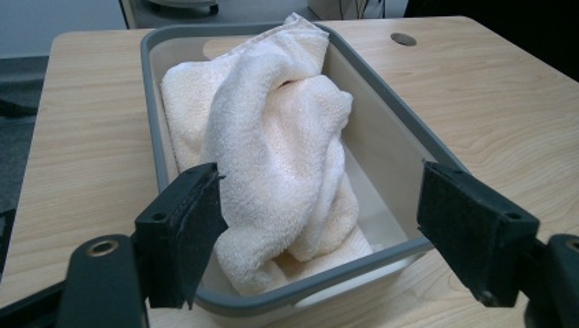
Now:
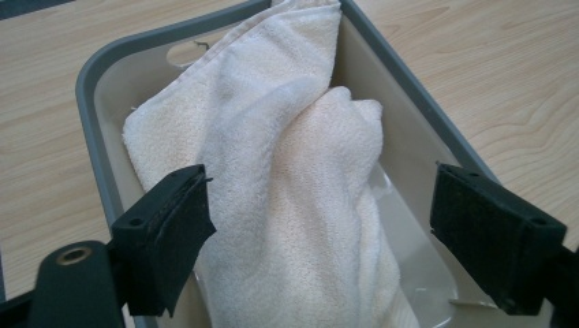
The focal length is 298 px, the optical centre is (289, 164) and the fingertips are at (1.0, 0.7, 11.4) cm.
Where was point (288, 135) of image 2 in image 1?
[282, 92]
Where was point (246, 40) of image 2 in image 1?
[261, 44]
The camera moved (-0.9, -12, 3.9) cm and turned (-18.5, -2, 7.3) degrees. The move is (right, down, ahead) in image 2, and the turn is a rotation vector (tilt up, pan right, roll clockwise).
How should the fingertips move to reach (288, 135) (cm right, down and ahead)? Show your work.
Same point in image 1: (282, 92)
Lens distortion: small
With the camera's turn undone = (282, 92) rotated by (18.5, 2, -7.3) degrees = (275, -21)
Disparity in y = -21 - 135 = -156 px
Pixels from centre = -21 - 164 = -185 px
Depth = (focal length × move down - pixels from centre × move ahead) / disparity = (298 × (-12) - (-185) × 3.9) / (-156) = (-3576 - (-721.5)) / (-156) = -2854.5 / (-156) = 18.3 cm
Right of the camera = (x - centre x) × depth / focal length = (288 - 289) × 18.3 / 298 = -0.1 cm
Down from the camera = (y - centre y) × depth / focal length = (135 - 164) × 18.3 / 298 = -1.8 cm
From the fingertips = (right, down, depth) - fingertips = (-0.1, -1.8, 18.3) - (1.0, 0.7, 11.4) = (-1.1, -2.5, 6.9) cm
If I closed now, would that point be between the fingertips? no
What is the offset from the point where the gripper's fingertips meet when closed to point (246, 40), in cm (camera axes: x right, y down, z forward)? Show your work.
Same point in image 1: (261, 44)
Lens distortion: small
With the camera's turn undone = (261, 44) rotated by (18.5, 2, -7.3) degrees = (241, -83)
Disparity in y = -83 - 40 = -123 px
Pixels from centre = -83 - 164 = -247 px
Depth = (focal length × move down - pixels from centre × move ahead) / disparity = (298 × (-12) - (-247) × 3.9) / (-123) = (-3576 - (-963.3)) / (-123) = -2612.7 / (-123) = 21.2 cm
Right of the camera = (x - centre x) × depth / focal length = (246 - 289) × 21.2 / 298 = -3.1 cm
Down from the camera = (y - centre y) × depth / focal length = (40 - 164) × 21.2 / 298 = -8.8 cm
From the fingertips = (right, down, depth) - fingertips = (-3.1, -8.8, 21.2) - (1.0, 0.7, 11.4) = (-4.1, -9.5, 9.8) cm
If I closed now, would that point be between the fingertips? no
